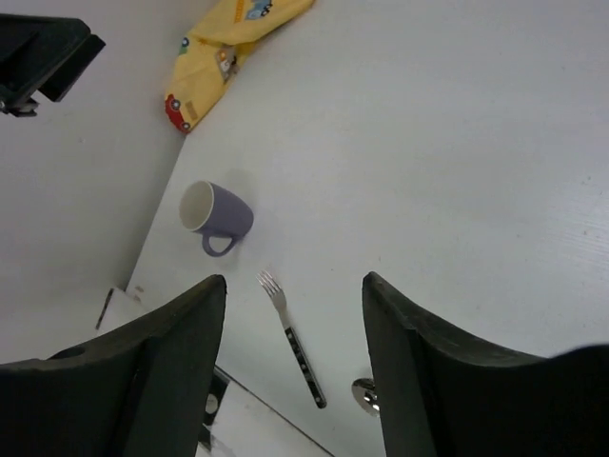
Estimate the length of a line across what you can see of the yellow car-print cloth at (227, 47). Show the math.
True size: about 11.0 cm
Edge pixels: (201, 22), (243, 62)
Size in the image = sqrt((243 - 201)^2 + (62 - 22)^2) = 58 px
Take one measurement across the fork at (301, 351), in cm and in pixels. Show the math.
True size: about 21.8 cm
Edge pixels: (263, 270), (326, 404)
Size in the image = sqrt((326 - 263)^2 + (404 - 270)^2) = 148 px
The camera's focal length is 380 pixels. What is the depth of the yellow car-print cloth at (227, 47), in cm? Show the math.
Depth = focal length * true size / size in the image = 380 * 11.0 / 58 = 72.1 cm
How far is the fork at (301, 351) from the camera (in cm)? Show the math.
Depth = focal length * true size / size in the image = 380 * 21.8 / 148 = 56.0 cm
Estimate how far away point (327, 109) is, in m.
0.607
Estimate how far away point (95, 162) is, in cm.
71.5
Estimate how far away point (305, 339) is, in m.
0.532
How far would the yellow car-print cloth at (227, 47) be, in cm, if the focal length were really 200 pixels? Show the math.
Depth = focal length * true size / size in the image = 200 * 11.0 / 58 = 37.9 cm
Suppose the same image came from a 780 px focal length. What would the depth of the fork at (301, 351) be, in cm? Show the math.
Depth = focal length * true size / size in the image = 780 * 21.8 / 148 = 114.9 cm
